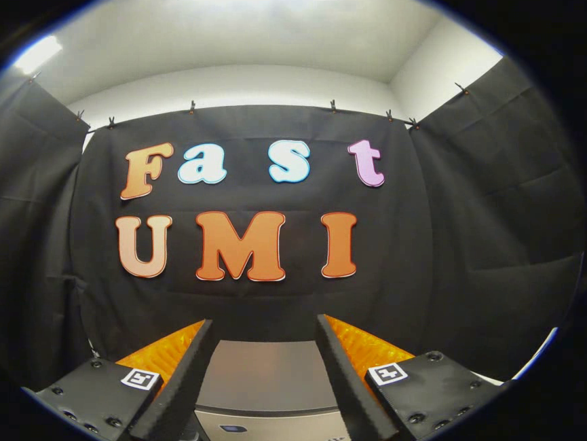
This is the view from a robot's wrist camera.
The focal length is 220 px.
The distance between the lens and the black cloth wall located at (245, 305) is nine hundred thirty-eight millimetres.
The point at (265, 192) lies at roughly one thousand ninety-one millimetres from the camera.
Between the point at (136, 245) and the point at (247, 96), the more distant from the lens is the point at (247, 96).
In the depth comparison of the point at (391, 116) and the point at (264, 127), the closer one is the point at (264, 127).
The depth at the point at (423, 113) is two thousand forty-eight millimetres.
The distance between the lens and the point at (96, 182) is nine hundred fifty-six millimetres.
The actual distance between the point at (96, 182) and the black cloth wall located at (245, 305) is close to one thousand two hundred thirty-six millimetres.
Measured point to point, the point at (265, 192) and the point at (136, 245) are seven hundred thirty-five millimetres apart.
